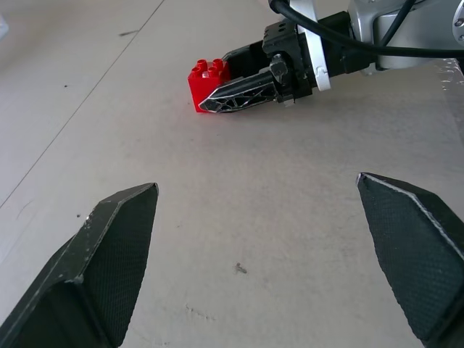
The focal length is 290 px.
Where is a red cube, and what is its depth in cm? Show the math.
Location: (206, 80)
Endpoints: (192, 102), (221, 58)
Apparent size = √((221 - 192)² + (102 - 58)²) = 53 px
Real size ≈ 4.7 cm
Distance from the camera = focal length × real size / apparent size = 290 × 4.7 / 53 = 25.7 cm
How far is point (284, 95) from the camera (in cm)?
23.4
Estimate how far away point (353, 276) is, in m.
0.171
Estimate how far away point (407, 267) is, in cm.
7.4
